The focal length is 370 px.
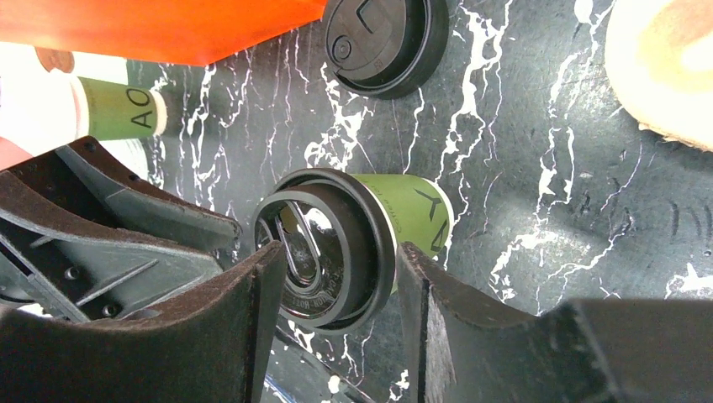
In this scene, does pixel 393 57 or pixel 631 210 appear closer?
pixel 631 210

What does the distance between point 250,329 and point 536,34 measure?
221 millimetres

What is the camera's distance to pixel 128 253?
20.2 centimetres

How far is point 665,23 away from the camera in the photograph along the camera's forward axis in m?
0.133

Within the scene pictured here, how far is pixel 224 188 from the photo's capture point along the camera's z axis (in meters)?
0.435

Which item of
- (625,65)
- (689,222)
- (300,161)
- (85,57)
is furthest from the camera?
(85,57)

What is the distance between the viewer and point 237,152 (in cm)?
40.8

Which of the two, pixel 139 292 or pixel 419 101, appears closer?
pixel 139 292

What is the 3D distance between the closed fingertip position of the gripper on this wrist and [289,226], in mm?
47

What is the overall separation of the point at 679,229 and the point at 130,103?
54.7cm

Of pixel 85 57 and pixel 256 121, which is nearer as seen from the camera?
pixel 256 121

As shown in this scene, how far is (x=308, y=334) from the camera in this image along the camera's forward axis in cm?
37.9

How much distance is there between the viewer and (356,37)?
0.242 m

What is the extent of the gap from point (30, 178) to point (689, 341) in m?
0.275

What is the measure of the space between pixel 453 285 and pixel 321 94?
0.849ft

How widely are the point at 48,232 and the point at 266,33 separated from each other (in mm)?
238

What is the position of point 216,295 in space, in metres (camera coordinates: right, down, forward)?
(-0.034, 0.022, 0.087)

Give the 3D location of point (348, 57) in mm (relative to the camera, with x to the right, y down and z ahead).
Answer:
(-6, -102, 251)

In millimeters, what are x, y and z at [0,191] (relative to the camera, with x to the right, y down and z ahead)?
(-176, -7, 178)

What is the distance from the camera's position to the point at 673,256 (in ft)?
0.617

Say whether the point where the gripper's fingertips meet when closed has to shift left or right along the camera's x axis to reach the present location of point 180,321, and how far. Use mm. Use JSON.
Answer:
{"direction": "left", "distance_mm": 24}

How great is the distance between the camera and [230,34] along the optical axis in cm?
32.2

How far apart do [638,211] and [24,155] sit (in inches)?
13.87

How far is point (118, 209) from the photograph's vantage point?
23.3 cm

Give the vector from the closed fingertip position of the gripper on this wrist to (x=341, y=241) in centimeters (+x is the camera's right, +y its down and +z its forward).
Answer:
(0.1, -0.1, 1.3)

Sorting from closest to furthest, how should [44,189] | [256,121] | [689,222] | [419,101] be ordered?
[689,222]
[44,189]
[419,101]
[256,121]

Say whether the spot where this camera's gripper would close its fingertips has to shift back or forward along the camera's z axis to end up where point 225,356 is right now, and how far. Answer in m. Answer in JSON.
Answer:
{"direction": "back", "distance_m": 0.072}
